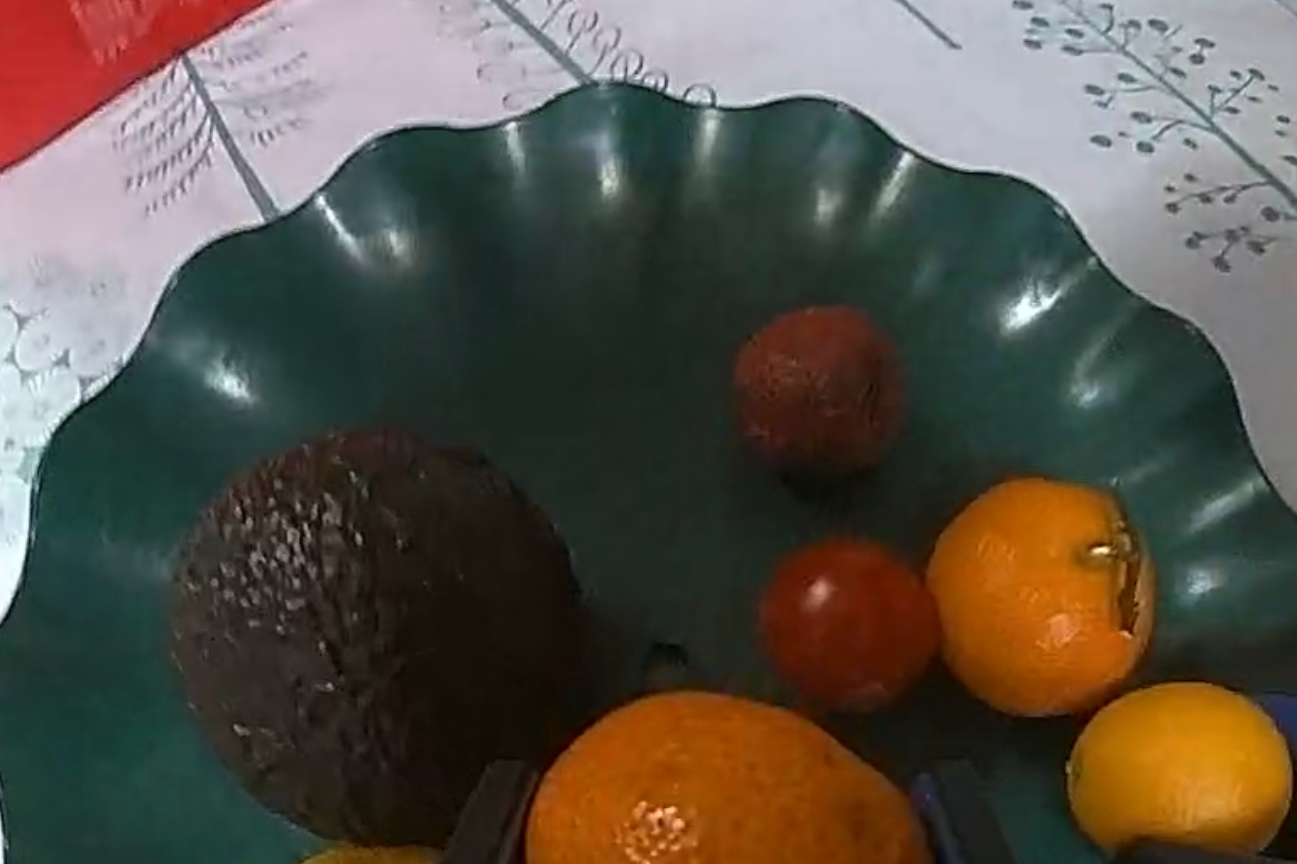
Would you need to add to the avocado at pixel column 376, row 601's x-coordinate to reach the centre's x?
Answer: yes
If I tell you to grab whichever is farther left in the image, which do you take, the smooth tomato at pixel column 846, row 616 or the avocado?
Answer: the avocado
